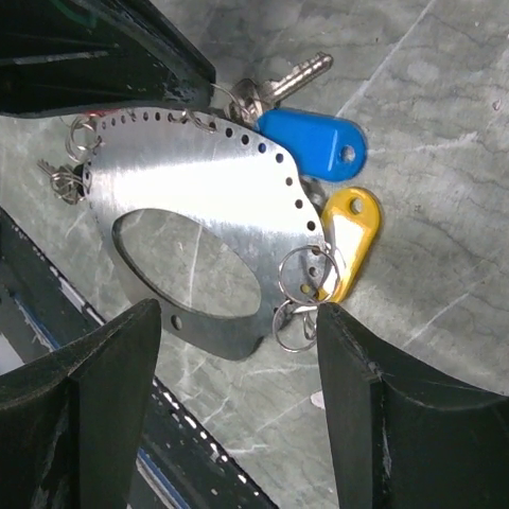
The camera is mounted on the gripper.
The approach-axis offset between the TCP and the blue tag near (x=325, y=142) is 5.5 cm.
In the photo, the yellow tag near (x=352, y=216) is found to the right of the gripper.
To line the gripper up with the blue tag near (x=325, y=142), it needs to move 3.0 cm right.
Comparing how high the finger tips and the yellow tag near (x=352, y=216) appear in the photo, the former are lower.
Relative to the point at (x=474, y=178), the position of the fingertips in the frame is lower.
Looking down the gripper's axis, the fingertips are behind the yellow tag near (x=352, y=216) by 3.6 cm.
